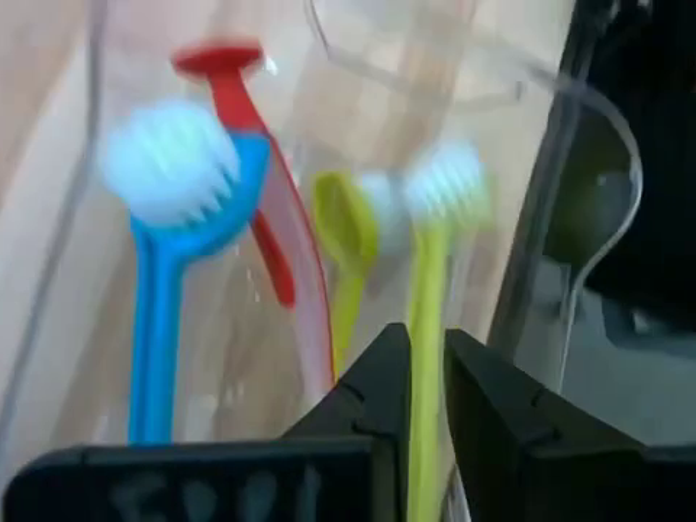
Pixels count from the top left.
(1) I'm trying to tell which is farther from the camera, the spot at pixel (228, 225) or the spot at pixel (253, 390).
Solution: the spot at pixel (253, 390)
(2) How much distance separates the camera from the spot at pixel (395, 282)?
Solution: approx. 0.253 meters
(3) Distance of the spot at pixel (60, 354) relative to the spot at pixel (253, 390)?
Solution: approx. 0.082 meters
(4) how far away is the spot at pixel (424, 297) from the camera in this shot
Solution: approx. 0.200 meters
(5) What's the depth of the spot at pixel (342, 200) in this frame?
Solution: approx. 0.220 meters
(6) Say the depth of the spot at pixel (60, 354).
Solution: approx. 0.208 meters
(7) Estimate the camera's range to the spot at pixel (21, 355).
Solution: approx. 0.204 meters
